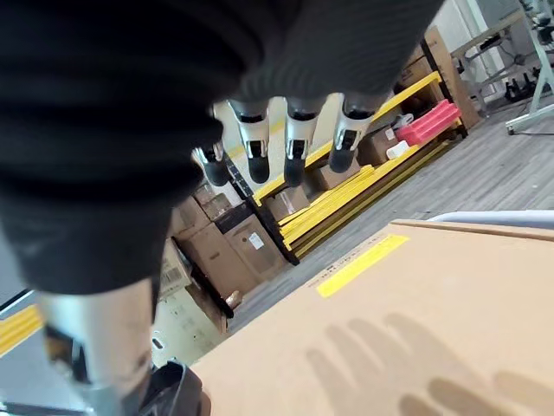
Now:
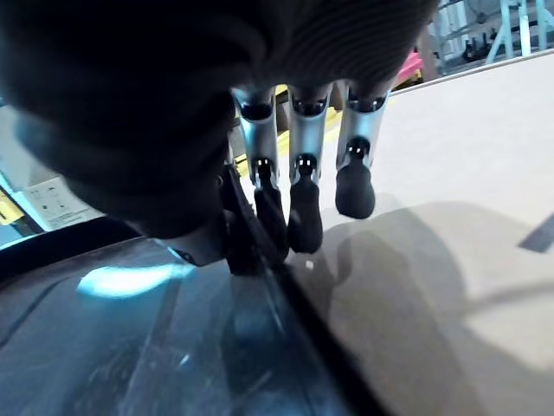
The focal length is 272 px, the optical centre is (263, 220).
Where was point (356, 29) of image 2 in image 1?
on the gripper
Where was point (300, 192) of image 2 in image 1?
moved
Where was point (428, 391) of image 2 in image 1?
out of view
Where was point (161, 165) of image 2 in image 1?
on the gripper
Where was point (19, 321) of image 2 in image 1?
out of view
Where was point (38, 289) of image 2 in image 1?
out of view
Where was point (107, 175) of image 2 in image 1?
on the gripper
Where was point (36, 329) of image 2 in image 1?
out of view
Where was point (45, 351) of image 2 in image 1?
out of view
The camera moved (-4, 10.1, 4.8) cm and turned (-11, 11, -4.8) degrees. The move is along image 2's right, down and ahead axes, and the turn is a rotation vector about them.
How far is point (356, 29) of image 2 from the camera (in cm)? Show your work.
In image 1: it moves with the camera, so can't triangulate
Depth by eye ≈ 6.5 cm
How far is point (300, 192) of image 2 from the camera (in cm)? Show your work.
In image 1: it moved, so can't triangulate
Depth by eye ≈ 12.3 cm
